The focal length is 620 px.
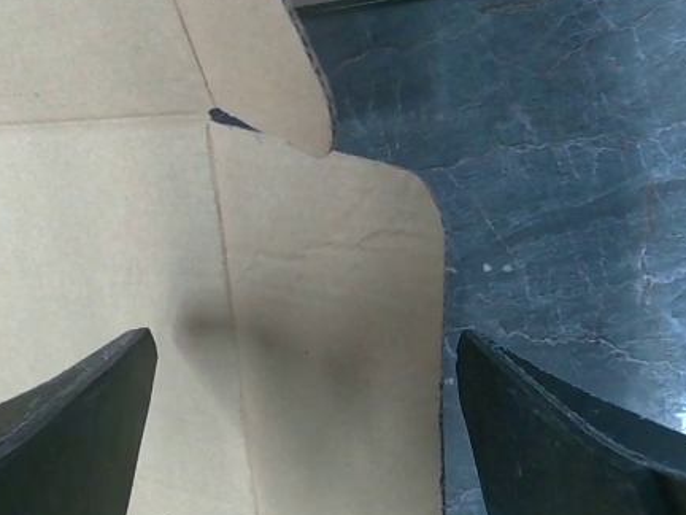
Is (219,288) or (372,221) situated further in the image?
(219,288)

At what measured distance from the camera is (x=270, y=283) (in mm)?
135

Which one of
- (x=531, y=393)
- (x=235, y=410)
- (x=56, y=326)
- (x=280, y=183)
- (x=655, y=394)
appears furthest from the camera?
(x=655, y=394)

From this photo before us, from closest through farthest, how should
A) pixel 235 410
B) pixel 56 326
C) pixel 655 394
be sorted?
pixel 235 410
pixel 56 326
pixel 655 394

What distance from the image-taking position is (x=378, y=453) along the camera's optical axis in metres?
0.130

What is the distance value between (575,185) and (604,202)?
1.1 cm

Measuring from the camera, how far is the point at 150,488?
0.175 meters

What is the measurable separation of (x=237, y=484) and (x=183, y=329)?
0.043 metres

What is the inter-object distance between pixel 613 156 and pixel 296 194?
0.466 ft

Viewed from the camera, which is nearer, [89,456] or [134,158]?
[89,456]

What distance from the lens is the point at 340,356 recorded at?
12.9 cm

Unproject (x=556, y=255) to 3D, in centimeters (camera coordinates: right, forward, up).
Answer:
(7.6, 22.5, 0.1)

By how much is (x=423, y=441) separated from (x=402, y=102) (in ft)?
0.530

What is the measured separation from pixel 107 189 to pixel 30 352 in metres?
0.064

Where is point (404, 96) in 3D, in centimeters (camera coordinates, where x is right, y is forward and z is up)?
(2.4, 25.1, 6.5)

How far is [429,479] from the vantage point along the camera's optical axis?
0.125 meters

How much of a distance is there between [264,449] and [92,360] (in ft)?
0.164

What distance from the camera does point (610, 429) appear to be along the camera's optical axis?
0.088 m

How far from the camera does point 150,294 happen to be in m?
0.156

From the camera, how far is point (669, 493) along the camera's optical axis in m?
0.063

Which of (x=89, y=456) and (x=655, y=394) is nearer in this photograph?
(x=89, y=456)

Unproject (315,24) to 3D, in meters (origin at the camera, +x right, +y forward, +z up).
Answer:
(-0.012, 0.269, 0.101)

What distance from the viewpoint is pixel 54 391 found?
4.01 inches
